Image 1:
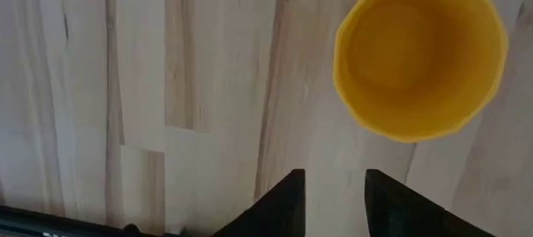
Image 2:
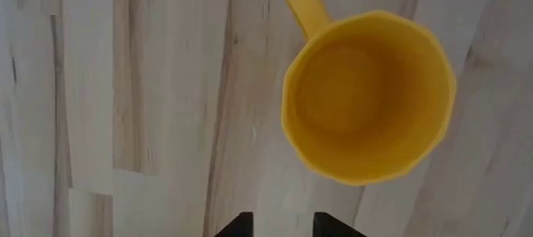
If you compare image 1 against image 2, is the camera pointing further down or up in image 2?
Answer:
up
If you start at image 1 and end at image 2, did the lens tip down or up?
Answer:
up
